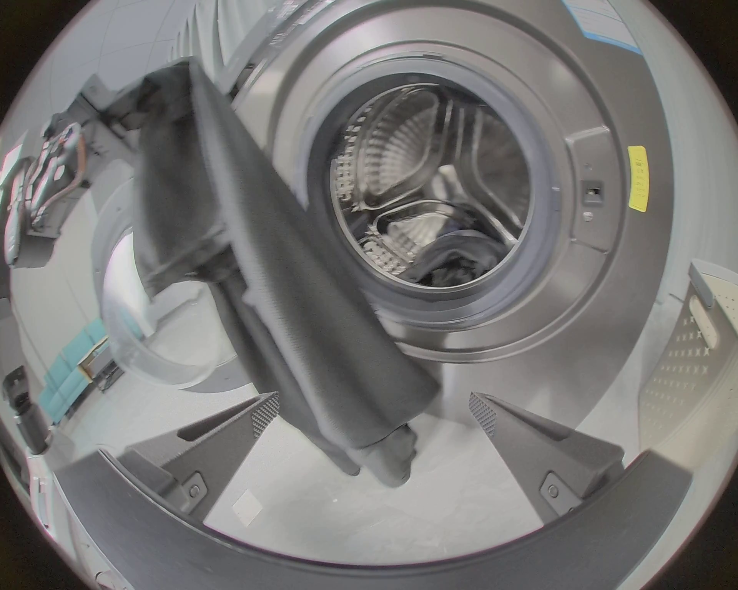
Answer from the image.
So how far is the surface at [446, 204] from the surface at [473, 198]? Somewhere around 6.9 cm.
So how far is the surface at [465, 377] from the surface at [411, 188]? Somewhere around 43.3 cm.
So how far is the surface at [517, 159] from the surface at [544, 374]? Somewhere around 40.8 cm.
